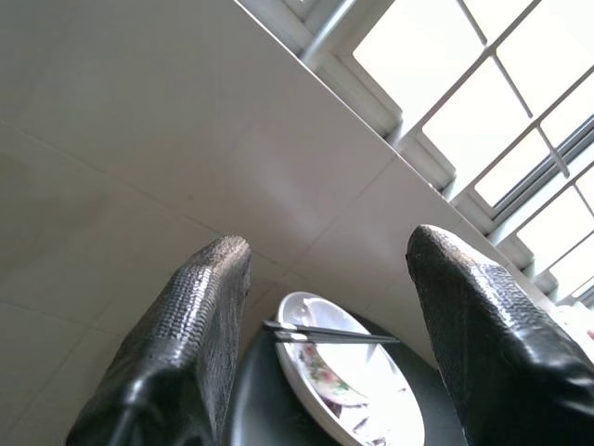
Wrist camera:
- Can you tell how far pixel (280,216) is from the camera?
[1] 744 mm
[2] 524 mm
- [2]
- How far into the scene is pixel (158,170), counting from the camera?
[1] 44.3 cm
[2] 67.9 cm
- [1]
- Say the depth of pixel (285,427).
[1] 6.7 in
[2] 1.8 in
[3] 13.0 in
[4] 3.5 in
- [3]
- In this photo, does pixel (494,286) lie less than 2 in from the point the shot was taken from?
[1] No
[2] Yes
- [1]
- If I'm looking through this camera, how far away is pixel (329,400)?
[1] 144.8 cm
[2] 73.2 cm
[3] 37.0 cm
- [3]
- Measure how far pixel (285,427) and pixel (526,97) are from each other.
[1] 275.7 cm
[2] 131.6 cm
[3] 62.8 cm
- [3]
